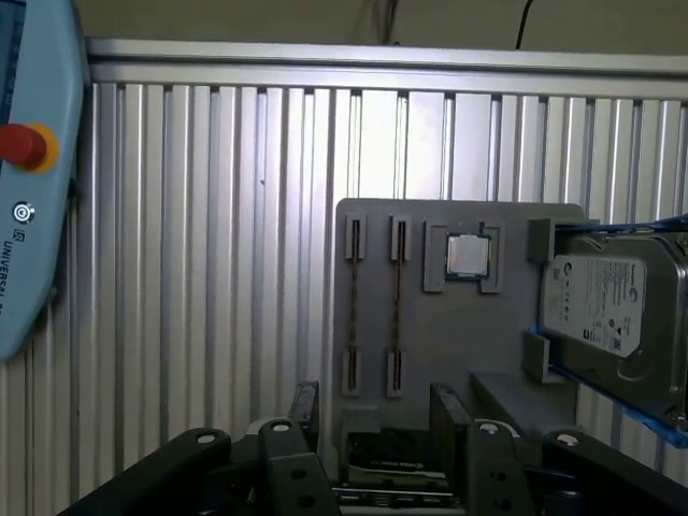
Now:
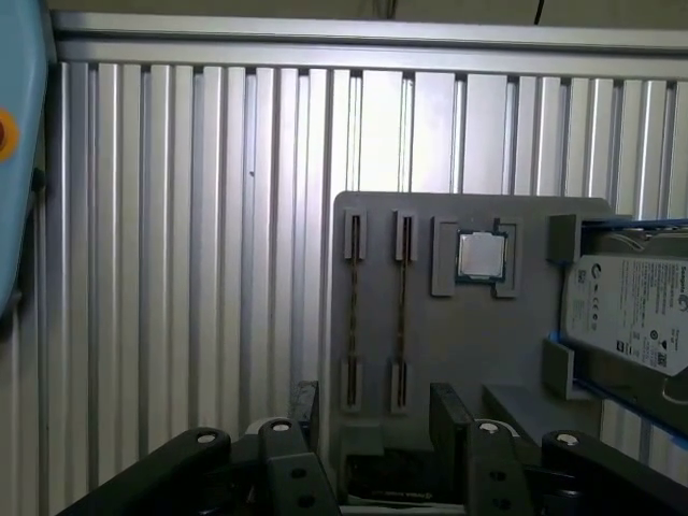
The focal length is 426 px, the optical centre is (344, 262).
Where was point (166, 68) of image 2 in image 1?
[186, 88]
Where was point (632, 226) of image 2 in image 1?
[598, 229]
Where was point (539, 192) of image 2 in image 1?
[520, 199]
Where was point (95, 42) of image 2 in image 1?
[123, 65]
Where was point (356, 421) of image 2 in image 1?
[356, 405]
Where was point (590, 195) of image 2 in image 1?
[566, 200]
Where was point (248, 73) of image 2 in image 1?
[259, 92]
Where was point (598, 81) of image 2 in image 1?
[572, 99]
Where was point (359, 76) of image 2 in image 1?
[359, 95]
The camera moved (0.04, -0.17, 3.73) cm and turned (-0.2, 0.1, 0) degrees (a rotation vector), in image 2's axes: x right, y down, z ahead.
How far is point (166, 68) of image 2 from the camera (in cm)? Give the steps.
Match in image 1: (186, 88)
Lens distortion: small
Corrected for the turn = (186, 88) rotated by (0.2, -0.1, 0) degrees = (185, 86)
Parallax in x = 185 - 166 = 19 px
Pixels from centre = 185 - 344 = -159 px
Depth = (focal length · move right - pixels from centre · move ahead) / parallax = (426 · 0.04 - (-159) · 3.73) / 19 = (17.04 - (-593.07)) / 19 = 610.11 / 19 = 32.1 cm
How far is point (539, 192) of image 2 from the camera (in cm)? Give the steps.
Match in image 1: (520, 199)
Lens distortion: small
Corrected for the turn = (520, 199) rotated by (0.2, -0.1, 0) degrees = (519, 198)
Parallax in x = 519 - 539 = -20 px
Pixels from centre = 519 - 344 = 175 px
Depth = (focal length · move right - pixels from centre · move ahead) / parallax = (426 · 0.04 - 175 · 3.73) / (-20) = (17.04 - 652.75) / (-20) = -635.71 / (-20) = 31.8 cm
